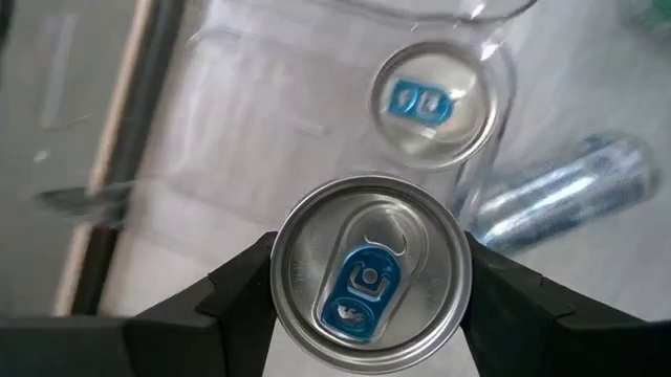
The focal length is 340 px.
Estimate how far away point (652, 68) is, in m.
0.242
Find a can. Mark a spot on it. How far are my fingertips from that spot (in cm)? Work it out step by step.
Where the fingertips would meet: at (369, 250), depth: about 11.0 cm
Can: at (371, 260), depth: about 8.7 cm
Ahead = object depth - fingertip depth = 8.7 - 11.0 = -2.3 cm
Right of the fingertips: about -0.1 cm
Down from the fingertips: about -0.1 cm
Distance = sqrt(ahead^2 + right^2 + down^2) = sqrt((-2.3)^2 + (-0.1)^2 + (-0.1)^2) = 2.3 cm
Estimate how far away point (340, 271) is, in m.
0.089
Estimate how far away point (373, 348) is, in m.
0.089
